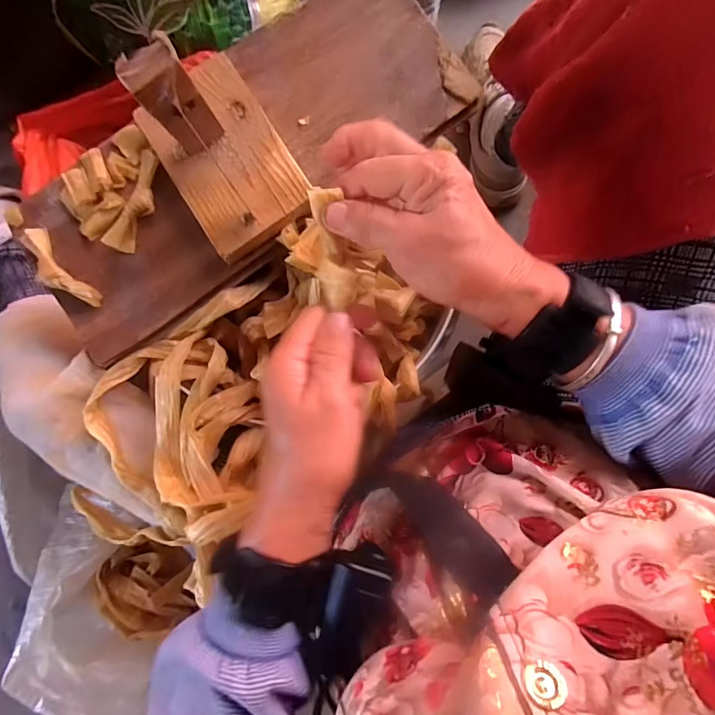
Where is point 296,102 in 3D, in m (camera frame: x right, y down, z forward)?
(-0.051, -0.213, 0.377)

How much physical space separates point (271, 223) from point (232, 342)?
11.7cm

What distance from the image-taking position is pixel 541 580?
19.1 cm

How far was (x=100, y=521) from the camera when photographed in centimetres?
51.8

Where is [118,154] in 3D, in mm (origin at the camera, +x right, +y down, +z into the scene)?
(-203, -173, 384)

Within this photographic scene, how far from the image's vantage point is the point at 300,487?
0.240 metres

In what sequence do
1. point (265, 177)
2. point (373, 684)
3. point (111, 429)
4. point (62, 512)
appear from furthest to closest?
point (62, 512) → point (111, 429) → point (265, 177) → point (373, 684)

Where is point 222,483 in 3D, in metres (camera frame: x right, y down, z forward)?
(-0.108, 0.101, 0.361)

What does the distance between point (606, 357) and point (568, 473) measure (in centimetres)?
7.8

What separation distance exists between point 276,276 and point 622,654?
34.5 centimetres

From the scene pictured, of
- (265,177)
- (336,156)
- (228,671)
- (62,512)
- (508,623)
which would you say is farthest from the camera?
(62,512)

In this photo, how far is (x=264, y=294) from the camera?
403 mm

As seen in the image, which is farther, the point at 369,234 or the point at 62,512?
the point at 62,512

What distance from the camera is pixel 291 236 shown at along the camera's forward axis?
1.195 feet

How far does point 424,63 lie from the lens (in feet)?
1.220

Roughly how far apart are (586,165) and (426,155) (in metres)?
0.133

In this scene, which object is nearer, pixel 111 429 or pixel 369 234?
pixel 369 234

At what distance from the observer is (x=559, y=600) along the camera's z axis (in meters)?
0.185

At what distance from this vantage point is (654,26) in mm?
248

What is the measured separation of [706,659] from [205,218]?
37.7 centimetres

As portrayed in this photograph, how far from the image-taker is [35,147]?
0.626 m

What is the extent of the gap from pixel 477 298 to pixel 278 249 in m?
0.202

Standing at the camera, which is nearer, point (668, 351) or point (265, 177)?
point (668, 351)
